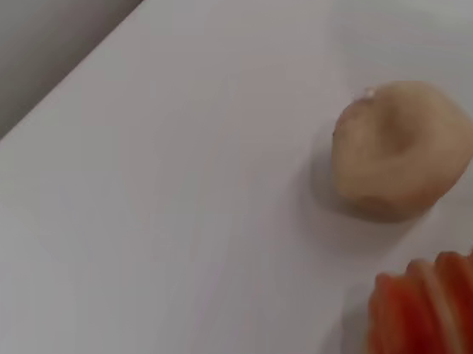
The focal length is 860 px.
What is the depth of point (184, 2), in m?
0.431
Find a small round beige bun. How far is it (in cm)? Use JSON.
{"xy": [405, 142], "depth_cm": 33.9}
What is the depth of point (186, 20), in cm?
42.4
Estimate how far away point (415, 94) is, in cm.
34.4
